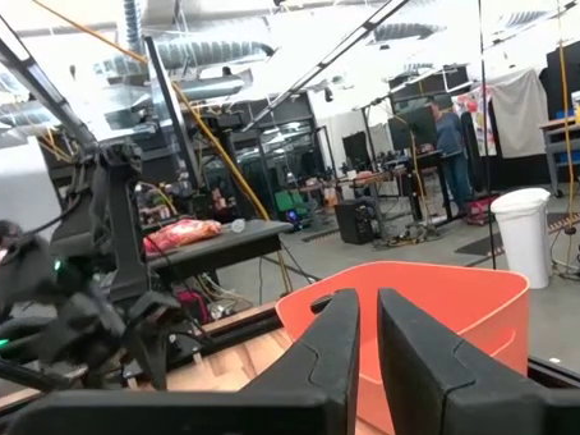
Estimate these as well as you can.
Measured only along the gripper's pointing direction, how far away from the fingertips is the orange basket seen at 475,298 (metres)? Approx. 0.314 metres
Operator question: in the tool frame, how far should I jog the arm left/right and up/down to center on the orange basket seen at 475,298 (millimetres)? 150 millimetres right, then 178 millimetres down
